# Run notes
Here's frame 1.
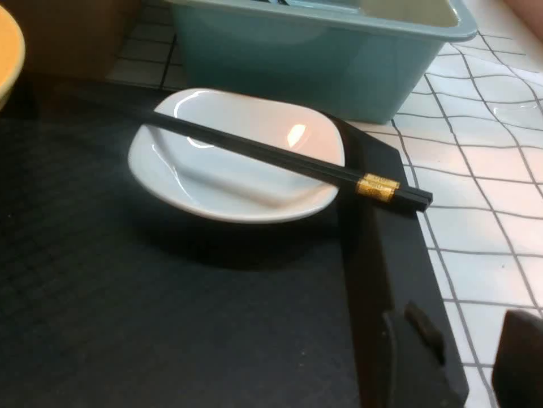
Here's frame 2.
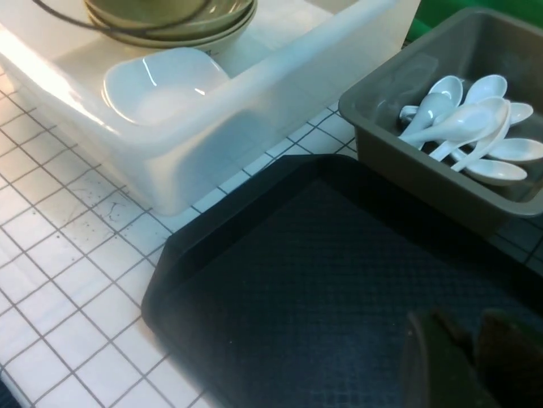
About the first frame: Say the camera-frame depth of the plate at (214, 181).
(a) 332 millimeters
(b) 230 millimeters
(a)
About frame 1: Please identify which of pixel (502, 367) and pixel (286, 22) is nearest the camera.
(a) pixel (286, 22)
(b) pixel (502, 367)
(b)
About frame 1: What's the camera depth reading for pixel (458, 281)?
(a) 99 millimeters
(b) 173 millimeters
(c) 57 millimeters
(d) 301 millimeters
(d)
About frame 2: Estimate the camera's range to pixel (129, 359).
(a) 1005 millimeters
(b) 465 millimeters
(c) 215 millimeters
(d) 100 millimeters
(b)
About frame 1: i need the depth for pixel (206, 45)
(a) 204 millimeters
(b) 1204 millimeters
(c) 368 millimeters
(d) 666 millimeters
(c)
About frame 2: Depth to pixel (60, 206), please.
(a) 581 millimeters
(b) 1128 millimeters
(a)
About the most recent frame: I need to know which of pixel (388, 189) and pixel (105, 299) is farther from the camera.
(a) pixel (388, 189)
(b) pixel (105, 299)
(a)
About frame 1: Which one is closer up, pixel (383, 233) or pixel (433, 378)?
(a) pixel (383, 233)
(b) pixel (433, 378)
(b)
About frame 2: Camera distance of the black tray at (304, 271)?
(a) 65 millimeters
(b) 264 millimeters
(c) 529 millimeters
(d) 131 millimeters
(c)
